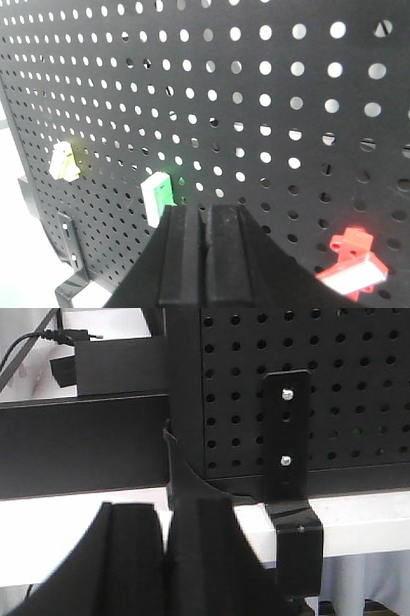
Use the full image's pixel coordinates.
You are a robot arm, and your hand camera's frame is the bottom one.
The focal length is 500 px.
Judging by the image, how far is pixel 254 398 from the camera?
319 mm

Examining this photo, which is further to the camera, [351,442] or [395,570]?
[395,570]

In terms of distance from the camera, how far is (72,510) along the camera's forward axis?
0.355m

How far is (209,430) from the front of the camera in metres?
0.325

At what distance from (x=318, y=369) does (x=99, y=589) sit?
0.865 feet

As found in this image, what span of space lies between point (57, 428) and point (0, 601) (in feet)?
3.608

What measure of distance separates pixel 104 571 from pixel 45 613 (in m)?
0.013

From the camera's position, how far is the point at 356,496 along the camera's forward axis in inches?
14.32

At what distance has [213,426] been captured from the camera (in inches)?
12.75

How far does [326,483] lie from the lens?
355 mm

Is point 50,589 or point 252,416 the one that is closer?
point 50,589

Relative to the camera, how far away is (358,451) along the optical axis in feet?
1.142

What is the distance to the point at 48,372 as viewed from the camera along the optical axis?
0.533 m

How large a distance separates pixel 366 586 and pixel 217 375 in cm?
123.1

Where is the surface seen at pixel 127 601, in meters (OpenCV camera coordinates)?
(-0.012, 0.022, 0.081)

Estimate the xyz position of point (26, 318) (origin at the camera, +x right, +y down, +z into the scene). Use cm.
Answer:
(-37.1, -29.7, 100.1)

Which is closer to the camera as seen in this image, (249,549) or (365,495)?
(249,549)
